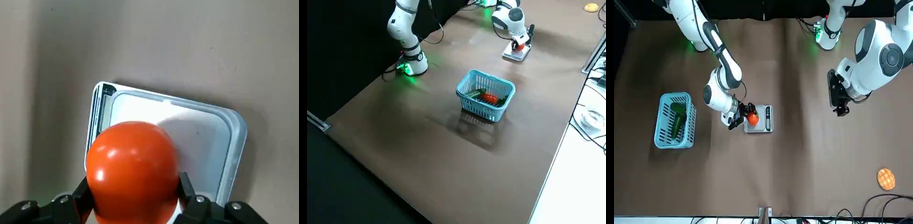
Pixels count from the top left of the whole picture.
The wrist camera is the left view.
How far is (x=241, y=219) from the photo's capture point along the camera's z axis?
0.285ft

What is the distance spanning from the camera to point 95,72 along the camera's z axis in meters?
0.291

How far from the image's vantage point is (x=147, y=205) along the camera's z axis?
0.383ft

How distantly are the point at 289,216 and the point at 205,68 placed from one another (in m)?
0.157

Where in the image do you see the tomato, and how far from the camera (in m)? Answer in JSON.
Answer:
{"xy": [134, 159], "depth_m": 0.114}

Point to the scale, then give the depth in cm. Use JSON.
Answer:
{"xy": [206, 140], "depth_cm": 17.5}

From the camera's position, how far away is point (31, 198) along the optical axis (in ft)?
1.413

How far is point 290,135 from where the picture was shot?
0.531 feet

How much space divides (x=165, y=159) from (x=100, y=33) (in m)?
0.235

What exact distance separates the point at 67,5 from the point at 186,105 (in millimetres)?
290

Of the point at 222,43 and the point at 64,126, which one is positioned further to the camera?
the point at 64,126

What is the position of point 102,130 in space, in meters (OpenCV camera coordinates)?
(-0.066, 0.026, 0.259)

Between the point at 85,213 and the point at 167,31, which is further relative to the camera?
the point at 167,31

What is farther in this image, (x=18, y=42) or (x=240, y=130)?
(x=18, y=42)

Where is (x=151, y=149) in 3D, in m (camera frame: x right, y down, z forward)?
(0.001, 0.024, 0.120)

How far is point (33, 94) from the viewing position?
400 mm

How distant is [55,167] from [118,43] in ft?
0.901

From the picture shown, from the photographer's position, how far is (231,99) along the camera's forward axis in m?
0.186

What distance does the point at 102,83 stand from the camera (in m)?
0.258
